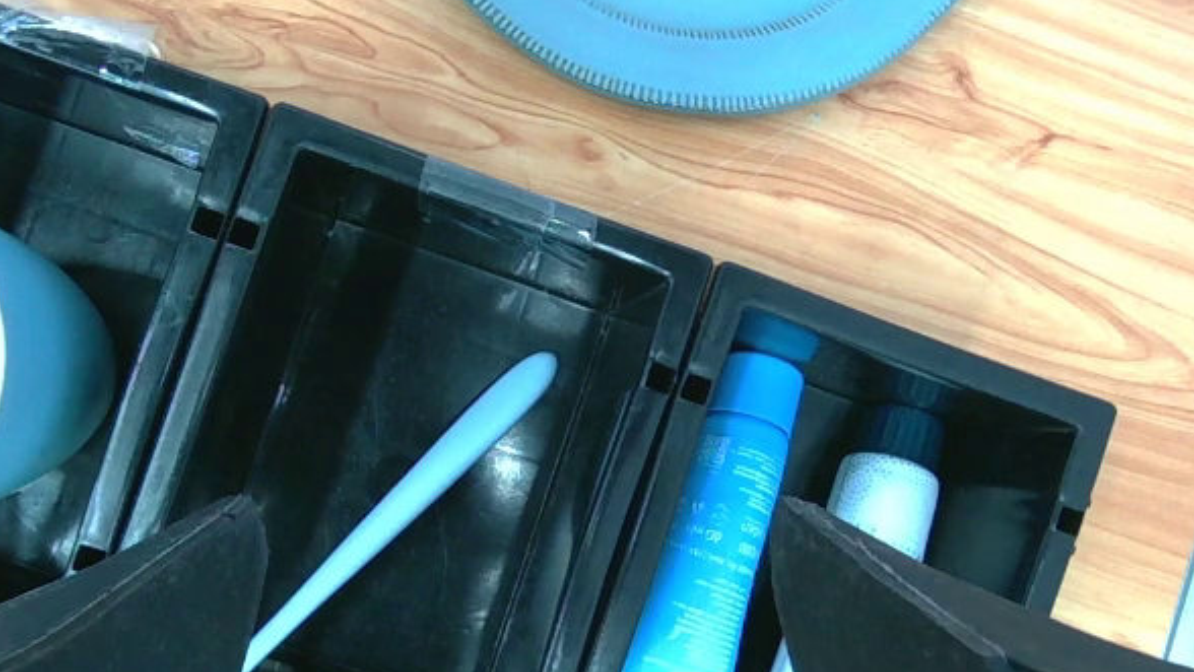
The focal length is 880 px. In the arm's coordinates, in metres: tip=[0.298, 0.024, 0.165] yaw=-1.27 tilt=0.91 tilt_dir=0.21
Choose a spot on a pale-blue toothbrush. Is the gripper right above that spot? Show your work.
Pale-blue toothbrush: at (419, 488)
Spot straight below the gripper: (459, 484)
Offset right in the image ≈ -0.013 m
Offset up in the image ≈ 0.000 m
Image right, in the arm's axes = (cos(yaw), sin(yaw)) = (cos(-1.27), sin(-1.27)) = (0.296, -0.955)
Image up, in the arm's axes = (-sin(yaw), cos(yaw)) = (0.955, 0.296)
Move = offset right × image right + offset up × image up = -0.013 × (0.296, -0.955) + 0.000 × (0.955, 0.296) = (-0.004, 0.012) m
Target = tip + move = (0.298, 0.024) + (-0.004, 0.012) = (0.294, 0.036) m
Distance to move = √((-0.004)² + 0.012²) = 0.013 m
Lined up (within 0.02 m)? 0.013 < 0.02, so yes
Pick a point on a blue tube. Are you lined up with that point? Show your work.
Blue tube: at (703, 585)
Spot straight below the gripper: (459, 484)
Offset right in the image ≈ 0.072 m
Offset up in the image ≈ -0.030 m
Image right, in the arm's axes = (cos(yaw), sin(yaw)) = (cos(-1.27), sin(-1.27)) = (0.296, -0.955)
Image up, in the arm's axes = (-sin(yaw), cos(yaw)) = (0.955, 0.296)
Move = offset right × image right + offset up × image up = 0.072 × (0.296, -0.955) + (-0.030) × (0.955, 0.296) = (-0.007, -0.078) m
Target = tip + move = (0.298, 0.024) + (-0.007, -0.078) = (0.291, -0.054) m
Distance to move = √((-0.007)² + (-0.078)²) = 0.078 m
Lined up (within 0.02 m)? 0.078 ≥ 0.02, so no
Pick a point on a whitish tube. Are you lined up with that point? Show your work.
Whitish tube: at (882, 500)
Spot straight below the gripper: (459, 484)
Offset right in the image ≈ 0.135 m
Offset up in the image ≈ -0.005 m
Image right, in the arm's axes = (cos(yaw), sin(yaw)) = (cos(-1.27), sin(-1.27)) = (0.296, -0.955)
Image up, in the arm's axes = (-sin(yaw), cos(yaw)) = (0.955, 0.296)
Move = offset right × image right + offset up × image up = 0.135 × (0.296, -0.955) + (-0.005) × (0.955, 0.296) = (0.035, -0.130) m
Target = tip + move = (0.298, 0.024) + (0.035, -0.130) = (0.333, -0.106) m
Distance to move = √(0.035² + (-0.130)²) = 0.135 m
Lined up (within 0.02 m)? 0.135 ≥ 0.02, so no
